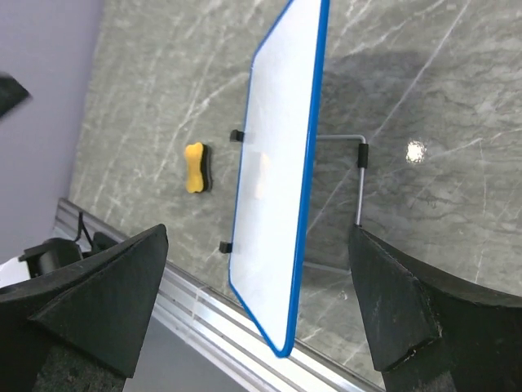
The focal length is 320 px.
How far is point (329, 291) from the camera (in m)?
0.366
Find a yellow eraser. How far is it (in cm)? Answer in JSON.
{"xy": [198, 151], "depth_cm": 47.1}
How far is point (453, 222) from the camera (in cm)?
29.9
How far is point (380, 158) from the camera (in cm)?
34.1
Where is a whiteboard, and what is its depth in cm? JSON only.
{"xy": [278, 149], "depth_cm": 27.8}
